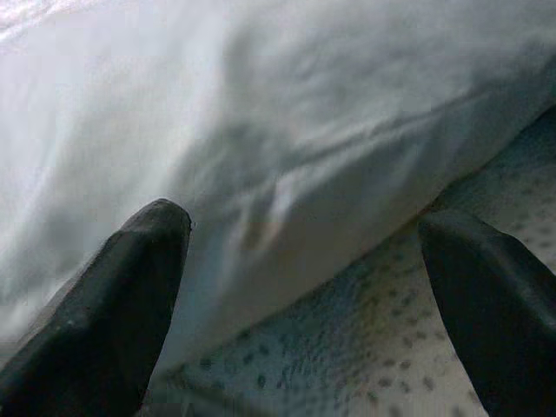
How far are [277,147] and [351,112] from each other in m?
0.05

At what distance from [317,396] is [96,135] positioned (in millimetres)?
206

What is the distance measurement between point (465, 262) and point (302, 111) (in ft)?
0.38

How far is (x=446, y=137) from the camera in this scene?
222 mm

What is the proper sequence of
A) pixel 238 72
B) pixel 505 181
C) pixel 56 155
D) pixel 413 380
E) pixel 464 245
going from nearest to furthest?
pixel 464 245 < pixel 56 155 < pixel 238 72 < pixel 413 380 < pixel 505 181

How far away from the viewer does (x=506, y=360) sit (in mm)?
66

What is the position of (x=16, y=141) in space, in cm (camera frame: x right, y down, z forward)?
(-11.4, -2.8, 15.2)

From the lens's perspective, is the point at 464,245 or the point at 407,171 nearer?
the point at 464,245

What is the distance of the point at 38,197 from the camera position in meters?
0.13

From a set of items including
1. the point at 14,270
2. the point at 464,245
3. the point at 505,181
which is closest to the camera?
the point at 464,245

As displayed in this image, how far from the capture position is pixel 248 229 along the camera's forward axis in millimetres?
153

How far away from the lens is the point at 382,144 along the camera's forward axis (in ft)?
0.63

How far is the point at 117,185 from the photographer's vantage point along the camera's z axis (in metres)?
0.13

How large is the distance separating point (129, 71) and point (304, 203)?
0.335 feet

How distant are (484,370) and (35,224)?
140 mm

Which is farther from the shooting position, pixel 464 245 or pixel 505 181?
pixel 505 181

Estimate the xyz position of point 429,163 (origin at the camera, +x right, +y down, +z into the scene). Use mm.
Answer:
(94, -26, 222)

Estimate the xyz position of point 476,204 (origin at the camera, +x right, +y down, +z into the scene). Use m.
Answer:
(0.184, 0.000, 0.328)

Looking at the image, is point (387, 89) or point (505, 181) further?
point (505, 181)

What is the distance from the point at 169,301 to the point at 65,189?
2.91 inches

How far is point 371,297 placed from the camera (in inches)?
10.61

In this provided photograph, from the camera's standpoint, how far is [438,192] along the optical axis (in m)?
0.26

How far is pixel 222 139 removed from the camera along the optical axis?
15.1 cm
